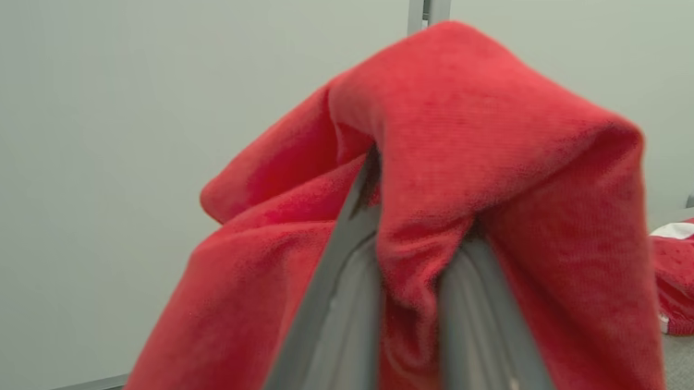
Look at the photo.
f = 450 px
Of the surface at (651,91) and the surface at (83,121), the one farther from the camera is the surface at (651,91).
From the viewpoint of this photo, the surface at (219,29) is 668 millimeters away.
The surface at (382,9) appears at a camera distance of 745 millimeters.
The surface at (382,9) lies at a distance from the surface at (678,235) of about 552 millimeters.
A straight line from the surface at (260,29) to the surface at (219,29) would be 60 millimeters long.
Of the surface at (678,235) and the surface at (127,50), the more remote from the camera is the surface at (127,50).
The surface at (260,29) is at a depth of 688 millimeters.
